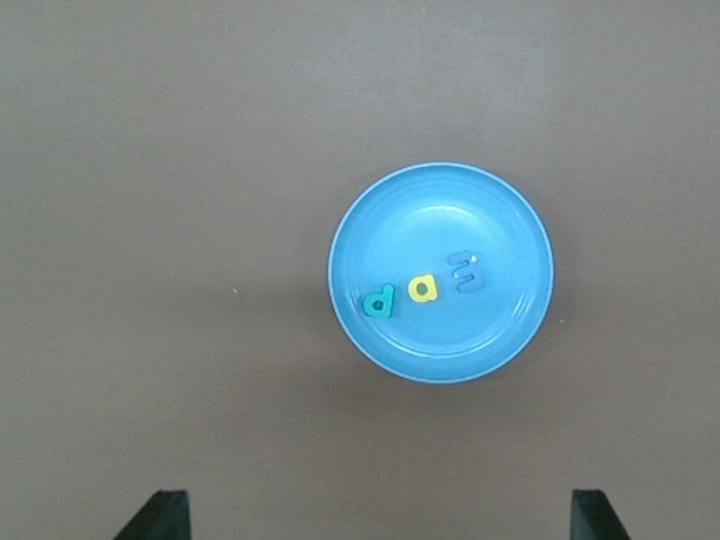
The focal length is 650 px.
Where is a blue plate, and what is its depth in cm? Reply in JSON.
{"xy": [442, 269], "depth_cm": 58.7}
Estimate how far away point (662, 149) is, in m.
0.577
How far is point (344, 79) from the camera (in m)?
0.567
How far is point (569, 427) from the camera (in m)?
0.615
